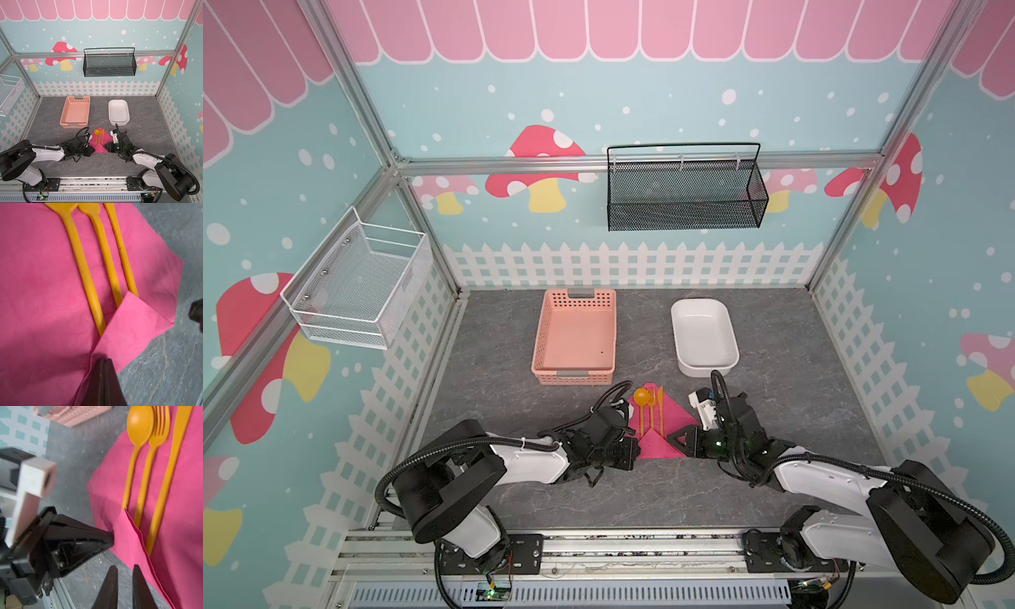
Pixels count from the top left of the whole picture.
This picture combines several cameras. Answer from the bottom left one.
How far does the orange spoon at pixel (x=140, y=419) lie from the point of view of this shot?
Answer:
That's 13.2 centimetres.
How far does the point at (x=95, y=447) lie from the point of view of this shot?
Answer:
That's 24.7 centimetres.
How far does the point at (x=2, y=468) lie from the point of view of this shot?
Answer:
That's 12.9 centimetres.
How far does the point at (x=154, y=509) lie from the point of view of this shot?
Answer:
That's 13.0 centimetres.
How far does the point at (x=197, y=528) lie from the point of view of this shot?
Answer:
That's 9.4 centimetres.
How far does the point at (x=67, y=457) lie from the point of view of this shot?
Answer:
That's 36.7 centimetres.
